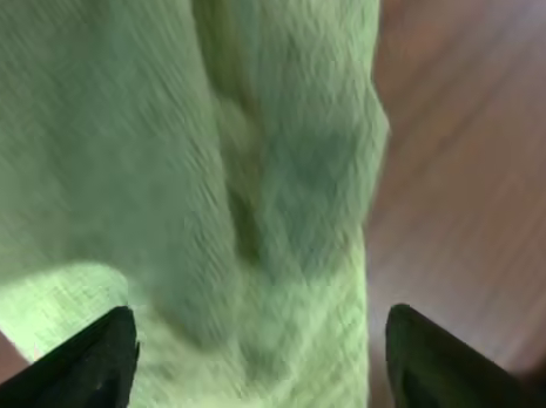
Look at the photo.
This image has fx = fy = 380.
<question>How far forward, along the gripper's axis, is the cloth @ (135, 128) from the tips of the jaws? Measure in inches. Answer in JSON.</question>
<answer>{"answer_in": 0.7}</answer>
<question>In the end effector's frame, what is the left/right and up/down move toward the cloth @ (135, 128)? Measure in inches. Answer in JSON. Count right and up as positive.</question>
<answer>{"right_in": -1.1, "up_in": 1.9}</answer>
